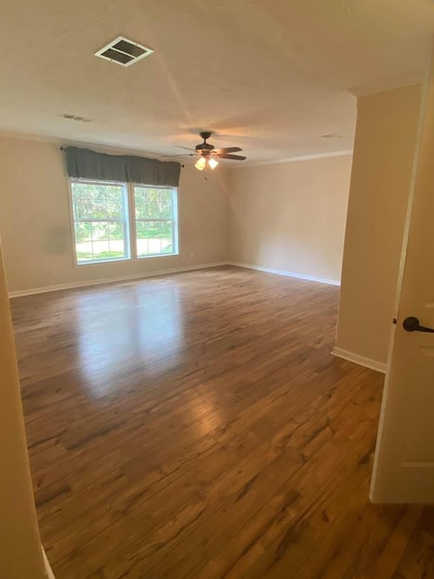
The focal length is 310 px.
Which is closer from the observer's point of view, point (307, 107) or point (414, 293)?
point (414, 293)

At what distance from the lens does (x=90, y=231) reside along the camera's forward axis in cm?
563

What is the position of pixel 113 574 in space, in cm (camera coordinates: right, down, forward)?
(-42, 114, 131)

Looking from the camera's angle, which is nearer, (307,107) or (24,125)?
(307,107)

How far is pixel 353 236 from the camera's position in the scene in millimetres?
2799

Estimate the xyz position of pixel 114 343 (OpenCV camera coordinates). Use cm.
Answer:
(-111, 57, 339)

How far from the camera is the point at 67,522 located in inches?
59.5

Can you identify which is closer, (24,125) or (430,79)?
(430,79)

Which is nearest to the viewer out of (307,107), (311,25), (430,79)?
(430,79)

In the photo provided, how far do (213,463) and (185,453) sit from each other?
0.19m

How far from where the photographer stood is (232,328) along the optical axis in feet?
12.5

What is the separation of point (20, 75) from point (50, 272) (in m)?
3.48

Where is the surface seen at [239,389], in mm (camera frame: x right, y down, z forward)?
(179, 794, 2537)

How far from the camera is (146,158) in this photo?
590 cm

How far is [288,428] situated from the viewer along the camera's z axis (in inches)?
83.1

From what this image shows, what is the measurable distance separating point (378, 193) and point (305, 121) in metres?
1.52

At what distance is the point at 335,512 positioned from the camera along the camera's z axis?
156 centimetres

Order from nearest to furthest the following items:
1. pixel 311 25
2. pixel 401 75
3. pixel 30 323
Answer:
pixel 311 25, pixel 401 75, pixel 30 323

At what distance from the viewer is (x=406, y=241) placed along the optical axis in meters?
1.33

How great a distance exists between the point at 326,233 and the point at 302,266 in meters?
0.87

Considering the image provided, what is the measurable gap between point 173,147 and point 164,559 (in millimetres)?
5422

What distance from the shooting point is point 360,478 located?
1750 millimetres

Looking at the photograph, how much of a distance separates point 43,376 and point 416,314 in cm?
282
